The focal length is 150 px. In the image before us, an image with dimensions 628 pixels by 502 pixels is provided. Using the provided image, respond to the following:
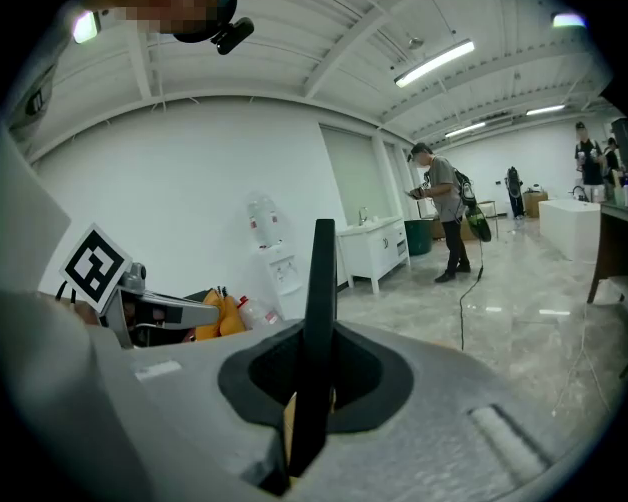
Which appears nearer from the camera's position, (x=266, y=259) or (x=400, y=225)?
(x=266, y=259)

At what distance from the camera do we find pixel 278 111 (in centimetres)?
155.8

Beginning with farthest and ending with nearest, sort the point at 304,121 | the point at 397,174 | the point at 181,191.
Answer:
the point at 397,174 > the point at 304,121 > the point at 181,191

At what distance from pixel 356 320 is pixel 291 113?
2.690 metres

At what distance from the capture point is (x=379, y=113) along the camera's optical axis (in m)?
2.281

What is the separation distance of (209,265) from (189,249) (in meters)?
0.240

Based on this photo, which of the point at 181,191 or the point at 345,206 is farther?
the point at 345,206

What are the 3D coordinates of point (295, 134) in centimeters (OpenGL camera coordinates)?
(-25.1, 152.8, -168.8)

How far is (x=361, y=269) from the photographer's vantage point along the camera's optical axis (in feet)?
5.978

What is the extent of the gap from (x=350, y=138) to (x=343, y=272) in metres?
2.463

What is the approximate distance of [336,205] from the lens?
2.008m

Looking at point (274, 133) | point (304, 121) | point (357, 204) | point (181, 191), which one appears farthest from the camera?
point (357, 204)

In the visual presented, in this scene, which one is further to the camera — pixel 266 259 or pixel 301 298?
pixel 301 298

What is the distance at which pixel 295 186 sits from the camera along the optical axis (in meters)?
1.697

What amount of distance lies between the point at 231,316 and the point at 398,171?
14.519 ft

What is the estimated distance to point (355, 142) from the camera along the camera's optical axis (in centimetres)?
249.3

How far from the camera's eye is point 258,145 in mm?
1463

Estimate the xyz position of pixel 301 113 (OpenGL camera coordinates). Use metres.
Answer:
(-0.192, 1.984, -1.729)

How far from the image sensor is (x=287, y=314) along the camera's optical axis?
52.89 inches

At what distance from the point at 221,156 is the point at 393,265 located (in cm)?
242.8

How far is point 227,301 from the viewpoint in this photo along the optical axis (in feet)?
3.869

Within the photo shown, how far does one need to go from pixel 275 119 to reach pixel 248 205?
1292 mm

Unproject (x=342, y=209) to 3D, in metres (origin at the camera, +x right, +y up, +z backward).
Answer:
(0.399, 0.582, -2.060)
